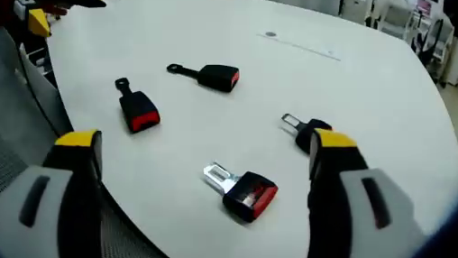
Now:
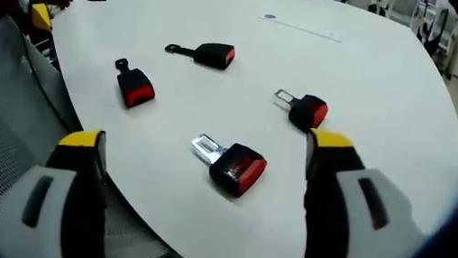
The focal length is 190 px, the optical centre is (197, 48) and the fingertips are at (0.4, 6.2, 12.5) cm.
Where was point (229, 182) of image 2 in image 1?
[243, 209]
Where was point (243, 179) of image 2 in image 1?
[258, 207]
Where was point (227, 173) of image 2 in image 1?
[241, 201]
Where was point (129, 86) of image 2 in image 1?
[133, 110]
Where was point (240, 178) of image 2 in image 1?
[254, 205]
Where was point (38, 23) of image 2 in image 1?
[34, 29]
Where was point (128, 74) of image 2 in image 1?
[131, 97]
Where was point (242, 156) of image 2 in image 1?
[255, 184]
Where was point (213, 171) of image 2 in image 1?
[226, 200]
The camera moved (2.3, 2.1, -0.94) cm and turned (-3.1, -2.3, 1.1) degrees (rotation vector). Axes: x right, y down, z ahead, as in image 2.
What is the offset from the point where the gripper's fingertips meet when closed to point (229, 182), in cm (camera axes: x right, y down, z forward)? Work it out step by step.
Match in image 1: (243, 209)
Lens distortion: too large to triangulate
Depth by eye ~ 14.8 cm
Right of the camera ~ 3.1 cm
Down from the camera ~ 12.8 cm
Offset = (right, down, depth) - fingertips = (3.1, 12.8, 14.8) - (0.4, 6.2, 12.5) = (2.7, 6.6, 2.3) cm
Is that point where the fingertips would close? no
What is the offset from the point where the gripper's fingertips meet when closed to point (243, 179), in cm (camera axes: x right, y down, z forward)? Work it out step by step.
Match in image 1: (258, 207)
Lens distortion: too large to triangulate
Depth by eye ~ 14.7 cm
Right of the camera ~ 4.5 cm
Down from the camera ~ 12.6 cm
Offset = (right, down, depth) - fingertips = (4.5, 12.6, 14.7) - (0.4, 6.2, 12.5) = (4.1, 6.4, 2.2) cm
Is that point where the fingertips would close? no
